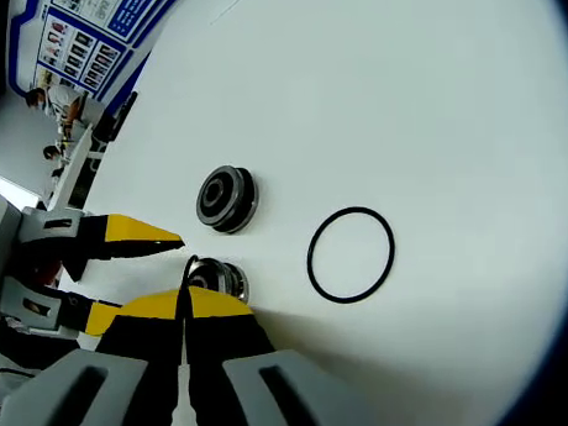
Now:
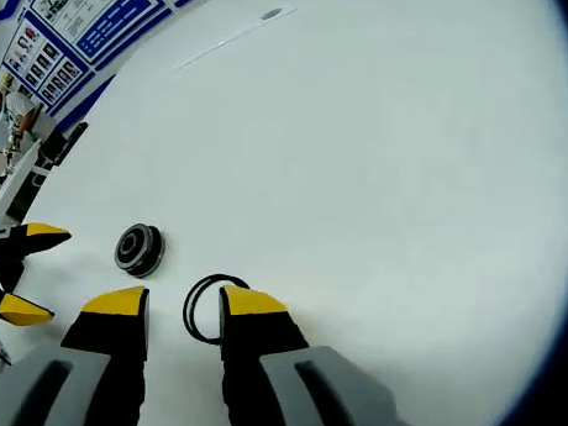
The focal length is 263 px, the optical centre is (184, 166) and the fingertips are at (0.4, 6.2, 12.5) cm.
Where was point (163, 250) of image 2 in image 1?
[257, 194]
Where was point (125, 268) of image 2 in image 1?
[212, 224]
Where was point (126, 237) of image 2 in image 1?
[209, 185]
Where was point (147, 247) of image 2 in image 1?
[238, 192]
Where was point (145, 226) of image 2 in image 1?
[232, 168]
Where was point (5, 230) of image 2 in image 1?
[71, 221]
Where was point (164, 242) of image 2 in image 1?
[257, 185]
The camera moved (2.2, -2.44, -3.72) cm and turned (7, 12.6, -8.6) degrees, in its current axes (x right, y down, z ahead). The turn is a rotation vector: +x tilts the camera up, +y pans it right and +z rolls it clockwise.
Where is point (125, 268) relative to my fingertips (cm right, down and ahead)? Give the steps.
Match in image 1: (212, 224)
Lens distortion: too large to triangulate
Depth ≈ 18.9 cm
Right of the camera ≈ -4.5 cm
Down from the camera ≈ 7.9 cm
Offset = (right, down, depth) - fingertips = (-4.5, 7.9, 18.9) - (0.4, 6.2, 12.5) = (-4.9, 1.7, 6.4) cm
Between the fingers? no
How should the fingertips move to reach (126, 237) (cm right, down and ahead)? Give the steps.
Match in image 1: (209, 185)
Lens distortion: too large to triangulate
Depth ≈ 20.7 cm
Right of the camera ≈ -4.7 cm
Down from the camera ≈ 5.9 cm
Offset = (right, down, depth) - fingertips = (-4.7, 5.9, 20.7) - (0.4, 6.2, 12.5) = (-5.1, -0.3, 8.2) cm
Between the fingers? no
